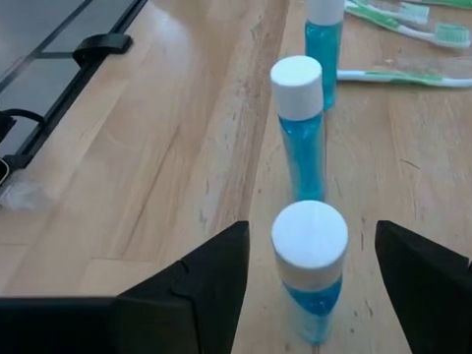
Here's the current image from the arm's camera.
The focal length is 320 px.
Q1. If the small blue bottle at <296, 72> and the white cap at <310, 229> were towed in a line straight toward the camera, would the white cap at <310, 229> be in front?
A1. yes

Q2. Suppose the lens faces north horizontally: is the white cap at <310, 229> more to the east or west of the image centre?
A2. east

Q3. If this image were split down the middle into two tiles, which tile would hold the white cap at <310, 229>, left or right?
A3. right

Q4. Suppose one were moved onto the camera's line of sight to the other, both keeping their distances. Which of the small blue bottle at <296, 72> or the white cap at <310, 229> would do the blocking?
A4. the white cap

